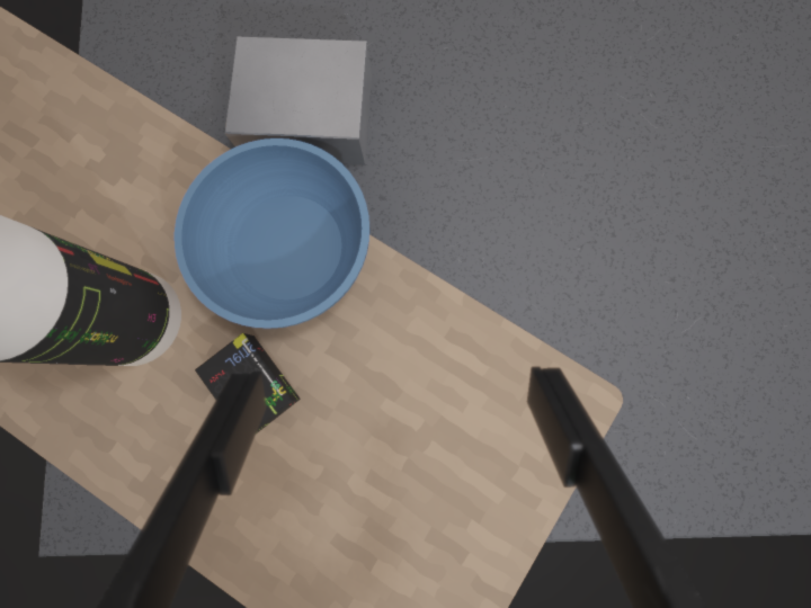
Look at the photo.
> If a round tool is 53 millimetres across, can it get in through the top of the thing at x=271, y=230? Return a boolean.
true
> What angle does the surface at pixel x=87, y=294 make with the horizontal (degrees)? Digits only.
90
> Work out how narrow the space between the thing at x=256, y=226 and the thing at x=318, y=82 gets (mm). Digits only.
5
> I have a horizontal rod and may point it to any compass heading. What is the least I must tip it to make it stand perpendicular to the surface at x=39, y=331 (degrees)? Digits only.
0
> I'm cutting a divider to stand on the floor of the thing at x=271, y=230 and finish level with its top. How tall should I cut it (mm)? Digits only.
37
